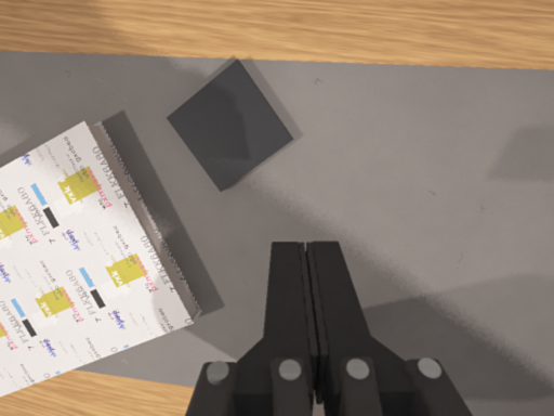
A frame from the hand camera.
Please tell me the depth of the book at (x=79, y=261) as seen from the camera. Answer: about 8.2 inches
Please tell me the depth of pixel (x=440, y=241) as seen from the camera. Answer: about 7.6 inches
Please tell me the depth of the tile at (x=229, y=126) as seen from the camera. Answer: about 7.5 inches
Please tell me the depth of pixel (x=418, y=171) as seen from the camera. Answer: about 7.4 inches
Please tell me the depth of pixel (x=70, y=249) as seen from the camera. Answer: about 8.2 inches
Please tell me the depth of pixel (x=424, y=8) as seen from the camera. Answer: about 6.7 inches
